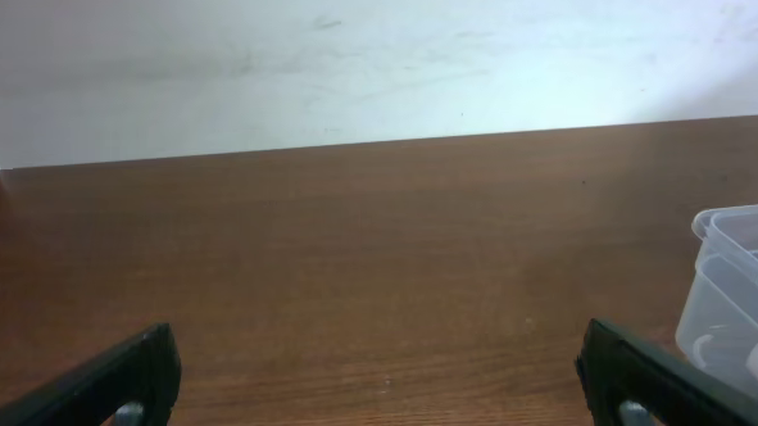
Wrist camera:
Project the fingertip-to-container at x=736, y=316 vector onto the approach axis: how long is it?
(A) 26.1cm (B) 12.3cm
(B) 12.3cm
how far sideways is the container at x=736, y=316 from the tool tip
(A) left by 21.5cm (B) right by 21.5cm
(B) right by 21.5cm
